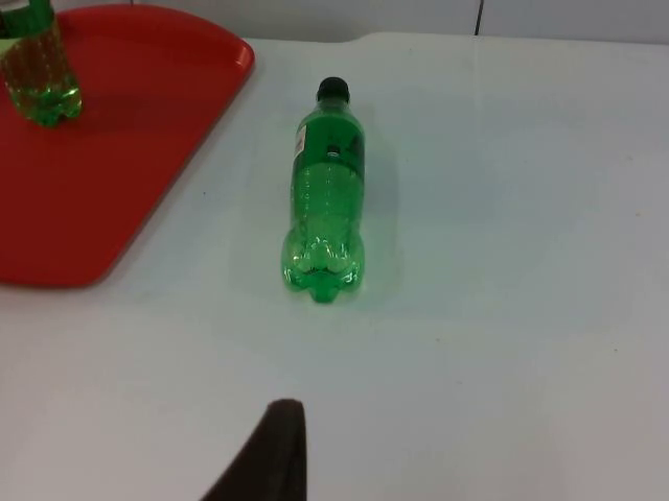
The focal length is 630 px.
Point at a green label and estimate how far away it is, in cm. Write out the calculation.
Pixel: (330, 138)
Edges: (297, 141), (364, 148)
Apparent size = sqrt((364 - 297)^2 + (148 - 141)^2) = 67 px
Physical size: about 5.5 cm
Distance from the camera = focal length * physical size / apparent size = 630 * 5.5 / 67 = 51.7 cm
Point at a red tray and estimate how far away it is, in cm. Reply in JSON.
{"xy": [161, 72], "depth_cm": 67.7}
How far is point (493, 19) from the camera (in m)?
0.706
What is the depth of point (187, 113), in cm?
63.2
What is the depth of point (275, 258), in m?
0.513
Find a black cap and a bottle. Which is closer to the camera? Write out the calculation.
Black cap: at (332, 88), depth: about 59.5 cm
Bottle: at (324, 251), depth: about 45.0 cm
Compare the depths: 45.0 < 59.5
Answer: bottle
